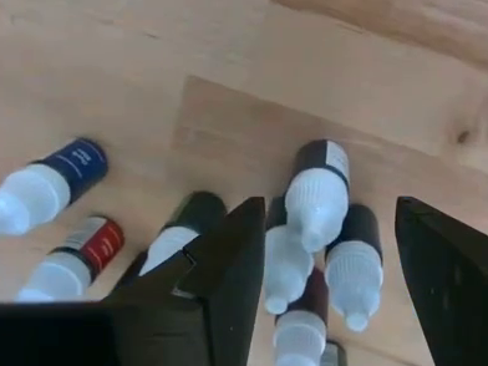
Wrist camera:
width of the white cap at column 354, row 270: 15 millimeters
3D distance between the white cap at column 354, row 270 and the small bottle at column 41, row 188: 95 millimeters
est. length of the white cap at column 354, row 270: 25 millimeters
